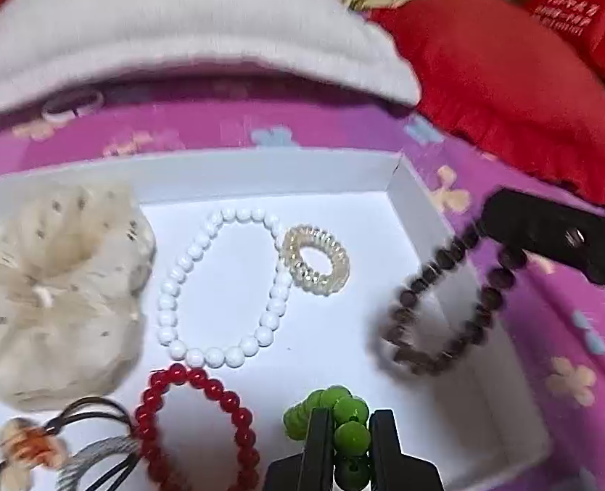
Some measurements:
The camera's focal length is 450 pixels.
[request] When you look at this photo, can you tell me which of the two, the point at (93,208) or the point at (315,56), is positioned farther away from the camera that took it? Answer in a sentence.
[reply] I think the point at (315,56).
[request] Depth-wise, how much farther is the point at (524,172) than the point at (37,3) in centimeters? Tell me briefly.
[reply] Roughly 9.7 cm.
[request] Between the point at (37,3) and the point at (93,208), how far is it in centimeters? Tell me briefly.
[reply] Best guess: 23.1 cm.
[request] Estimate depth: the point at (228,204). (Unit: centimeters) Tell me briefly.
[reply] Approximately 27.6 cm.
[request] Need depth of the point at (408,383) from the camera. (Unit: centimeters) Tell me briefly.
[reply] Depth: 21.7 cm.
